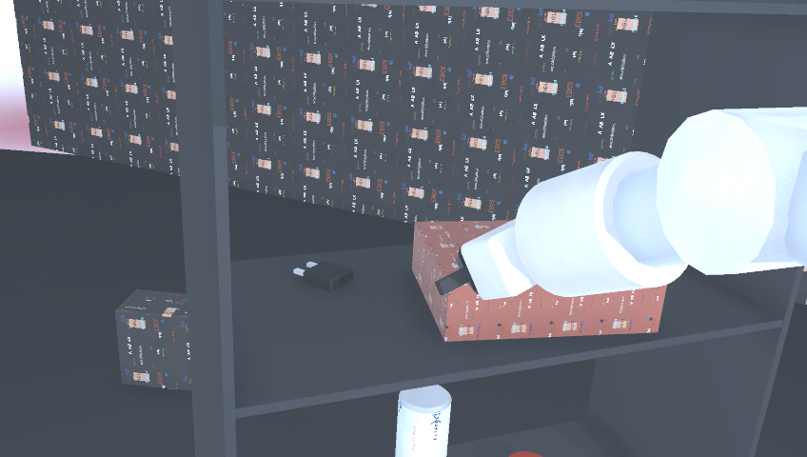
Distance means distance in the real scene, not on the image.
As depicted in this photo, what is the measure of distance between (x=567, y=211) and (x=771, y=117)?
11.3 centimetres

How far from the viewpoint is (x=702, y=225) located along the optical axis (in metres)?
0.302

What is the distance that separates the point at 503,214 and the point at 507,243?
3054mm

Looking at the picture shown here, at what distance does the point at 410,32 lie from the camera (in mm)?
3357

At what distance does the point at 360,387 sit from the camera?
61.4 cm

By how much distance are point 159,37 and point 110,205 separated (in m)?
0.930

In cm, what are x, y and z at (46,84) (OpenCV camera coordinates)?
(-206.7, -83.4, 436.5)

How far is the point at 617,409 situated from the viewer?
1.053 m

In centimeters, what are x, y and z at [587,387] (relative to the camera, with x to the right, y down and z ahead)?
(57.8, 49.7, 236.9)

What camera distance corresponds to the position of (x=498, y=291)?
0.423m

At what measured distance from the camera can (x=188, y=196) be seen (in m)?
0.704

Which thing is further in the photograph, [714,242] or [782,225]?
[714,242]

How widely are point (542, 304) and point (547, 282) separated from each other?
0.295m

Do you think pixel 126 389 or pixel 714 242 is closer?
pixel 714 242

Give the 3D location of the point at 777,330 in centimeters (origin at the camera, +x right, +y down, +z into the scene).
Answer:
(38.7, 10.6, 78.1)

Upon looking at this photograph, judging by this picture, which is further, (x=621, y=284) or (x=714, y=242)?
(x=621, y=284)

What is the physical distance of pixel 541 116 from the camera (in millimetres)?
3229

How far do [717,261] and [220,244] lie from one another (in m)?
0.340

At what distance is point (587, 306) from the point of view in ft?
2.312

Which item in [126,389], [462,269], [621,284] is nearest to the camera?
[621,284]

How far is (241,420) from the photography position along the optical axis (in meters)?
2.113

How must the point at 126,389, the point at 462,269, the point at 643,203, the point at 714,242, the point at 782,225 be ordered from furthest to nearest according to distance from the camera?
the point at 126,389 > the point at 462,269 > the point at 643,203 > the point at 714,242 > the point at 782,225

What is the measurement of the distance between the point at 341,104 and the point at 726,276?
2.920 meters
